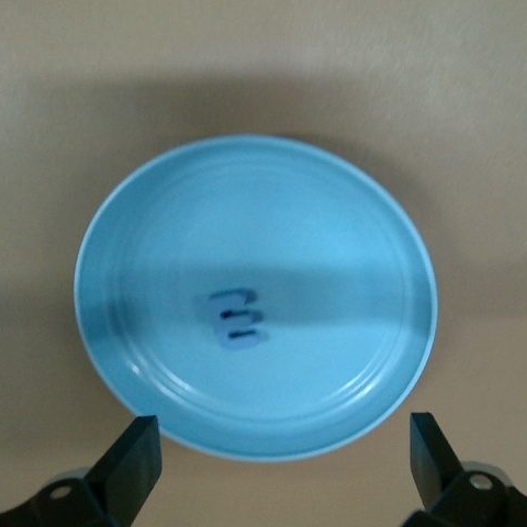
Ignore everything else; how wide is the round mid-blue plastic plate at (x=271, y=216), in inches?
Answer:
7.6 in.
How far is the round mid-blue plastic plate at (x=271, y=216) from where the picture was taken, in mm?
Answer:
231 mm.
